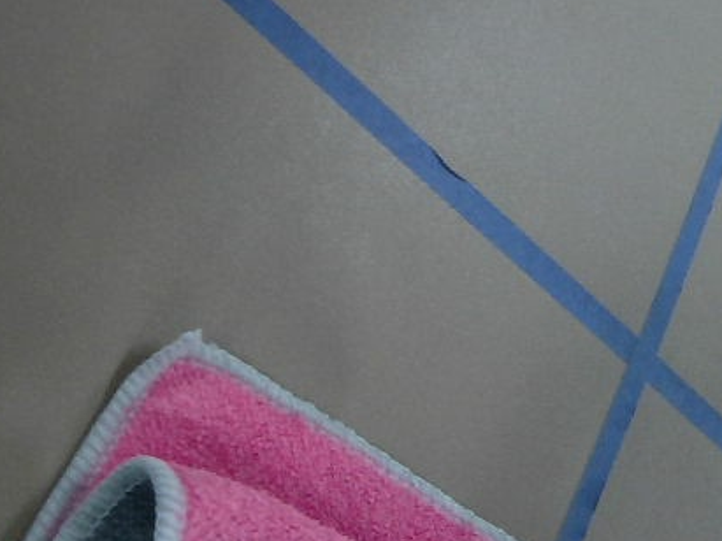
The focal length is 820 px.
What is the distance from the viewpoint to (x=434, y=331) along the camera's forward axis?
0.23m

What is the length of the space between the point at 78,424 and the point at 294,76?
10.4 centimetres

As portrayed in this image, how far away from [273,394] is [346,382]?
0.02 meters

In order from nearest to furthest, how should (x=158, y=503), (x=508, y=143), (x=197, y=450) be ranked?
(x=158, y=503) → (x=197, y=450) → (x=508, y=143)

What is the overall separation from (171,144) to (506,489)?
0.450 ft

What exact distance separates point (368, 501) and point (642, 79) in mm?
174

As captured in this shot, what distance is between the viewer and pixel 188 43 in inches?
7.94

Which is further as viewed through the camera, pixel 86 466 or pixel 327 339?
pixel 327 339

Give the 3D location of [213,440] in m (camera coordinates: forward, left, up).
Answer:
(0.194, 0.035, -0.040)

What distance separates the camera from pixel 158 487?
17.1cm

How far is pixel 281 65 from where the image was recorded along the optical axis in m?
0.21

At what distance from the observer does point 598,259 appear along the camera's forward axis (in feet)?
0.89

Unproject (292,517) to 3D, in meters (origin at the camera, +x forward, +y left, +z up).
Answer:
(0.190, 0.016, -0.056)

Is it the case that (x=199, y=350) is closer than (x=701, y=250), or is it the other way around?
(x=199, y=350)

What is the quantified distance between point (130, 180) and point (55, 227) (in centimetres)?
2.1

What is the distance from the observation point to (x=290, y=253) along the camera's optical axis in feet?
0.70

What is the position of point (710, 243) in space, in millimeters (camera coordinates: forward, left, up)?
(299, -125, 10)

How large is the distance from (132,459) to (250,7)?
0.385ft

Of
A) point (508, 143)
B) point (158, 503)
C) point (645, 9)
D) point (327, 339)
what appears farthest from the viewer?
point (645, 9)

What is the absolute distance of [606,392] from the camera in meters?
0.27

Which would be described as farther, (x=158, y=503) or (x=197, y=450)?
(x=197, y=450)

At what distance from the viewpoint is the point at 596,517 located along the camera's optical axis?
26.1 centimetres

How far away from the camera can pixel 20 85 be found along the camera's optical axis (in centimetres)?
18.0
